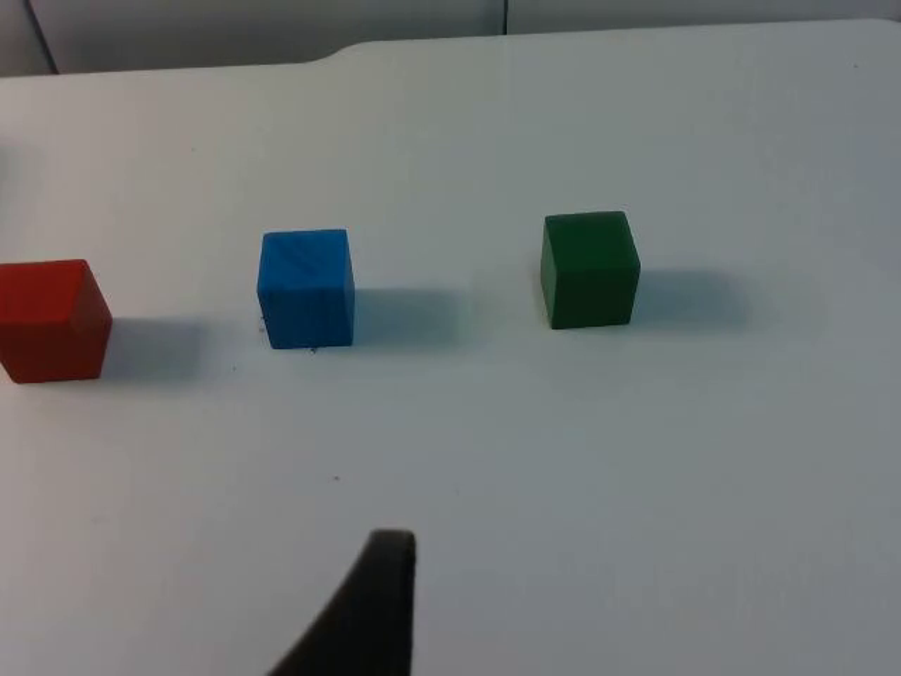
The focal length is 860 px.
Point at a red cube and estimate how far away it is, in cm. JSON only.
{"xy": [51, 320], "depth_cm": 46.7}
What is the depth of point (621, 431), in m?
0.472
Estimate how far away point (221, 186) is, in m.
0.622
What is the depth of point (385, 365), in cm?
50.8
